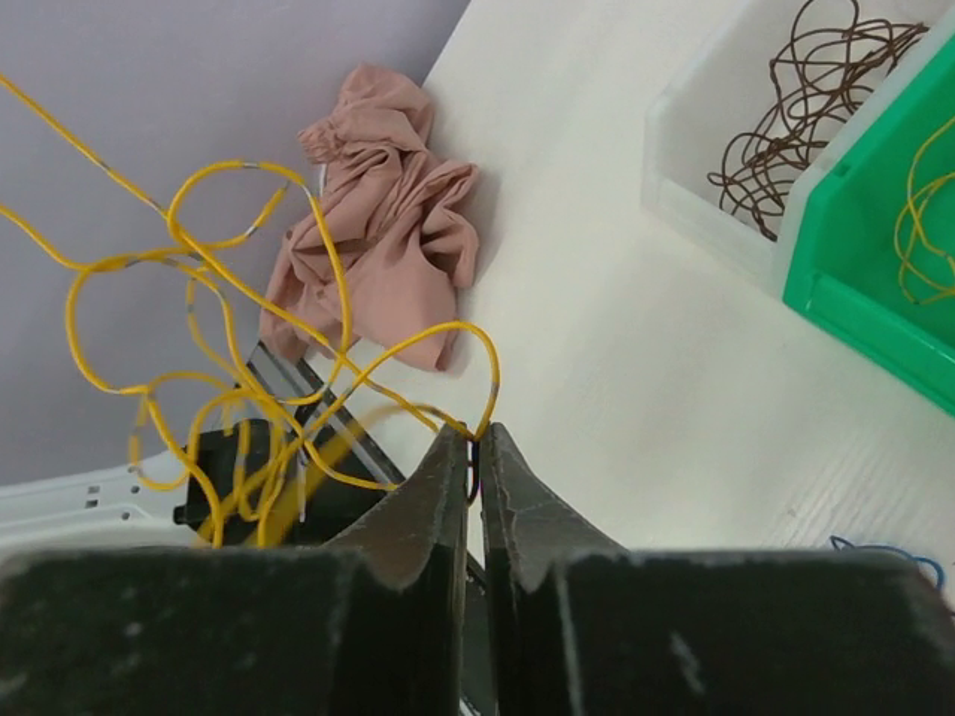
Work out how far left or right the pink cloth at [406, 242] is from the claw. No need to be exact. Answer: Left: 6 centimetres.
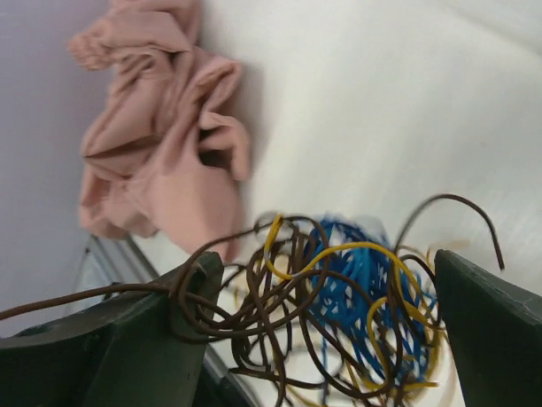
Work out how far left or right the pink cloth at [152, 190] is from the claw. No need to be exact. Answer: Left: 17 centimetres.
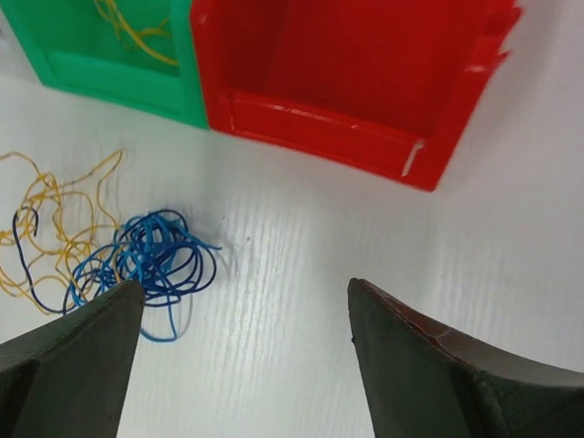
Work out how far left or right the red bin at [346, 79] is from the claw. No need to be exact. Answer: Right: 6 centimetres.
